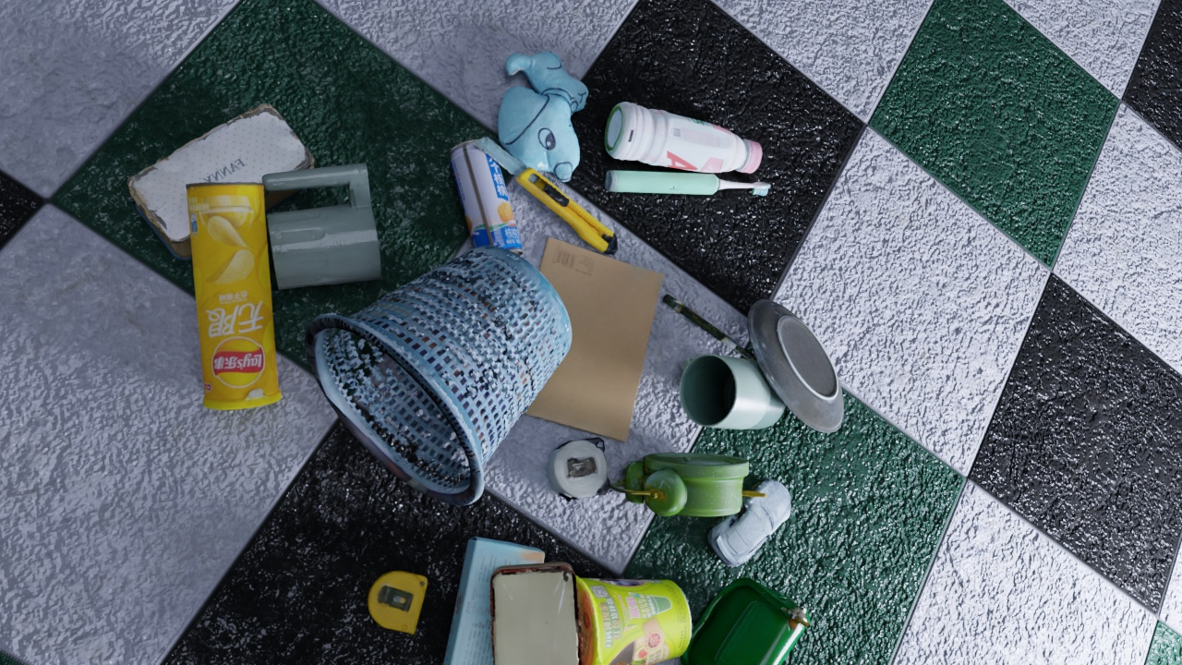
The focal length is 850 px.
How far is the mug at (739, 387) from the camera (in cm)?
98.4
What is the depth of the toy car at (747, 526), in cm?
98.8
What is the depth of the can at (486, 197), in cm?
95.4
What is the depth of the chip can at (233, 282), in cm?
81.3
